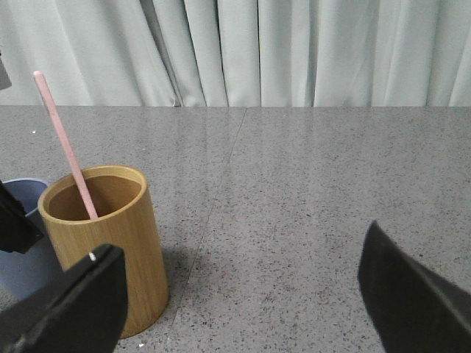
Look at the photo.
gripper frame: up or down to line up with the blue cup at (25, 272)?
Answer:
Down
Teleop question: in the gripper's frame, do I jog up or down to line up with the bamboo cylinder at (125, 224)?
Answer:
Down
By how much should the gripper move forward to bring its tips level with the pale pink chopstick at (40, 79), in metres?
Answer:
About 0.205 m
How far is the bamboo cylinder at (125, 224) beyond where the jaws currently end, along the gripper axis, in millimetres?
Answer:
About 138 mm
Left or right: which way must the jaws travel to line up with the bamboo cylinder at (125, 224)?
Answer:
Left
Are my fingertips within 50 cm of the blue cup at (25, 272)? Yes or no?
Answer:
Yes
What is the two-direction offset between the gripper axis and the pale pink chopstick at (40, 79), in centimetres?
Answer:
16.2 cm left, 3.4 cm up
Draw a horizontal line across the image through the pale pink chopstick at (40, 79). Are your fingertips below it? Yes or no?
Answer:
Yes
